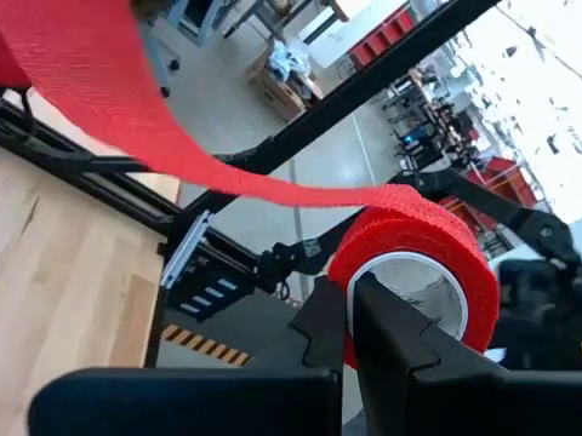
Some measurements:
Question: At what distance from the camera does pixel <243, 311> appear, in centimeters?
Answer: Estimated at 192.8 centimeters.

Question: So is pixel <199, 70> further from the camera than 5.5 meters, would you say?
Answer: No

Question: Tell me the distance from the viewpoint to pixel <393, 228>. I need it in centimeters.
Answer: Its depth is about 9.7 centimeters.

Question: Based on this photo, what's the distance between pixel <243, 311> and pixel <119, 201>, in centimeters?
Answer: Close to 132.4 centimeters.

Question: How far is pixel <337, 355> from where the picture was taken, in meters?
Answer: 0.061 meters or so.

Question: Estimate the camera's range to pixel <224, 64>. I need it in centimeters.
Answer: Pixel <224, 64> sits about 336.1 centimeters away.

